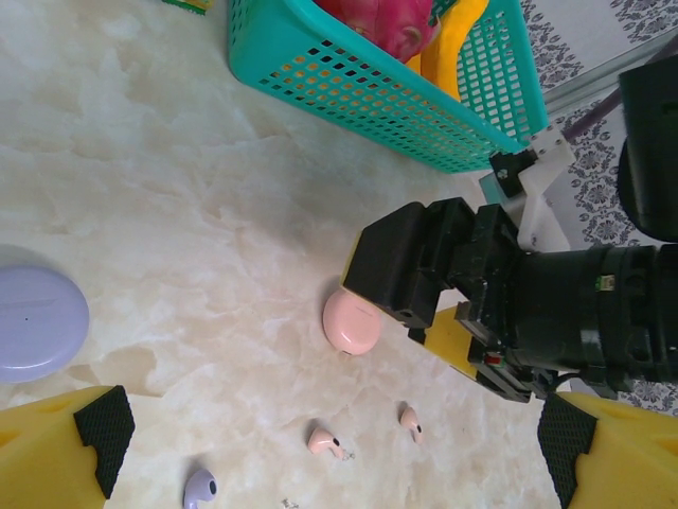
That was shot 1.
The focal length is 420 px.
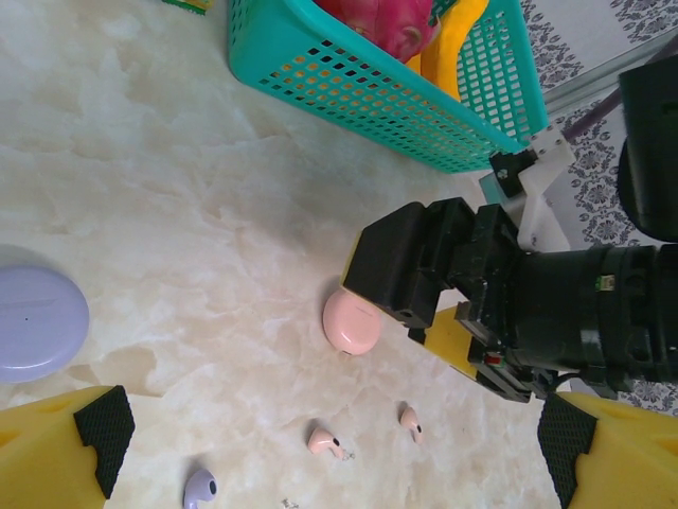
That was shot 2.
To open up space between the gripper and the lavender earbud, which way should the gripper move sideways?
right
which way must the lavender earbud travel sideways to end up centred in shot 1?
right
